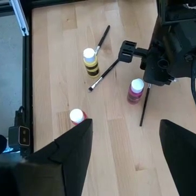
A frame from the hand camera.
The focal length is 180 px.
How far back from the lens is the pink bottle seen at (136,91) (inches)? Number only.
14.7
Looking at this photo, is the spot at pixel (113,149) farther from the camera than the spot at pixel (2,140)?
nope
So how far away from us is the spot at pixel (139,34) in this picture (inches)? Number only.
20.8
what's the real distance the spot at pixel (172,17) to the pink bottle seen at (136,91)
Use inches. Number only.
6.2
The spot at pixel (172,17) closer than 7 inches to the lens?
nope
